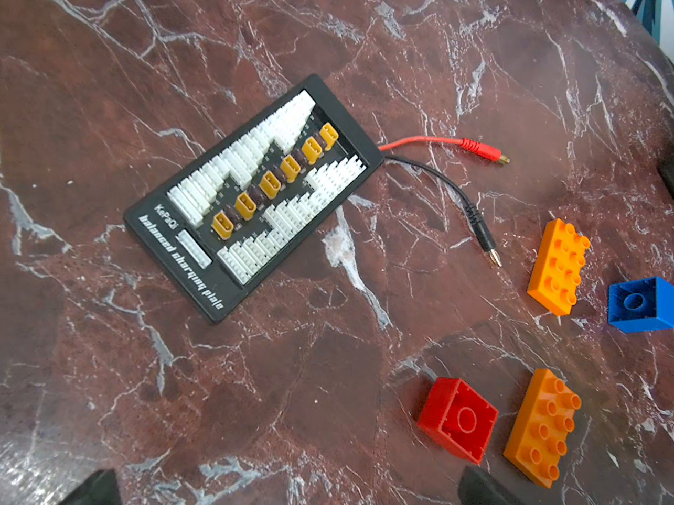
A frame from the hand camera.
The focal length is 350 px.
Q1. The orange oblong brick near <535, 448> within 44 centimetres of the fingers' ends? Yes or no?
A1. Yes

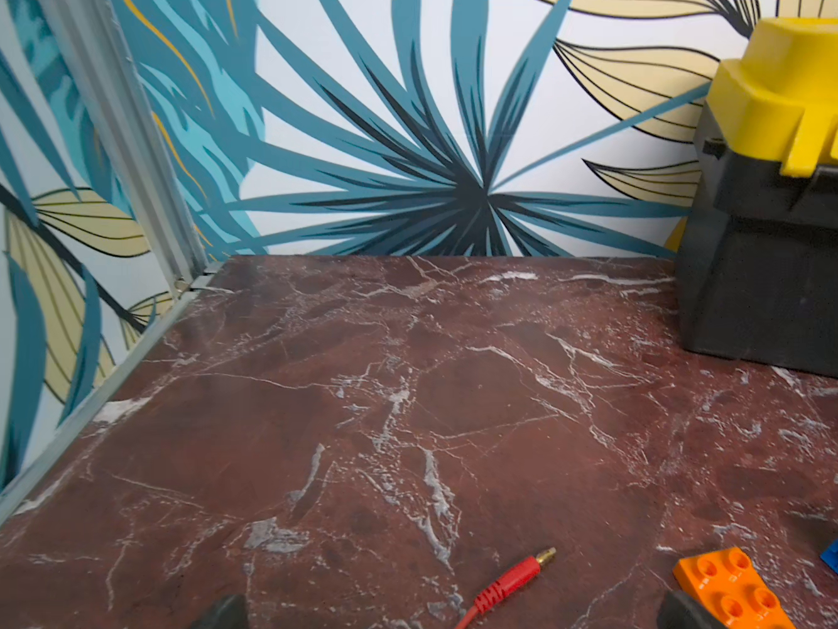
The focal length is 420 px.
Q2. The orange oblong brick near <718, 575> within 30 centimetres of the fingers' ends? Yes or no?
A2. Yes

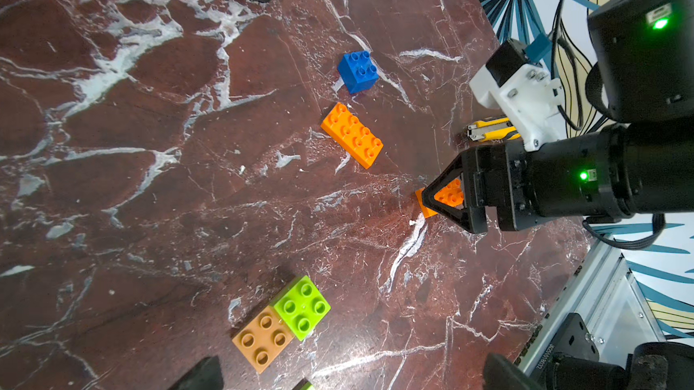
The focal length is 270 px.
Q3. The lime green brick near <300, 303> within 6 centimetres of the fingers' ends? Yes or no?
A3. No

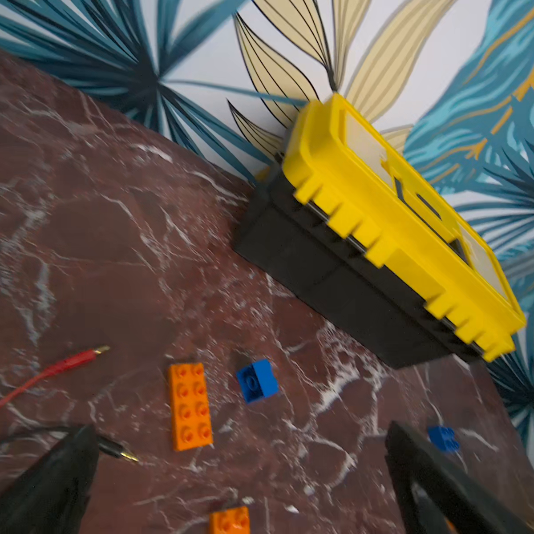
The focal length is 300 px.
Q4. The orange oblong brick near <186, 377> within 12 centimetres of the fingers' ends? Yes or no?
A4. No

